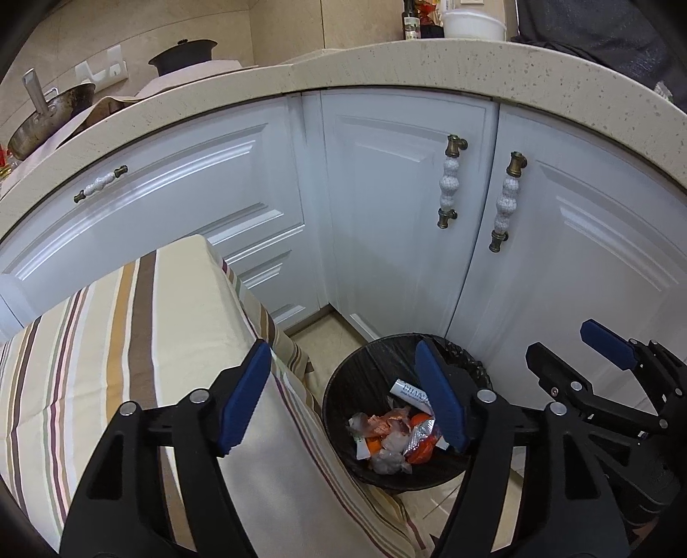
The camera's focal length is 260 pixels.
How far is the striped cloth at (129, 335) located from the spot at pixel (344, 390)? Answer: Around 33.5 cm.
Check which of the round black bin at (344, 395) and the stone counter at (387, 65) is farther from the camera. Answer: The round black bin.
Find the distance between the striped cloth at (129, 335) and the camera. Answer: Around 19.2 cm.
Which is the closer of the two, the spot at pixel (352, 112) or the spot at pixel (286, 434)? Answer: The spot at pixel (286, 434).
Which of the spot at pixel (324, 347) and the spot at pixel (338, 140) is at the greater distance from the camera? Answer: The spot at pixel (324, 347).
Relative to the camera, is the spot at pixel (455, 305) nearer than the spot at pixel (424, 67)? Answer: No.
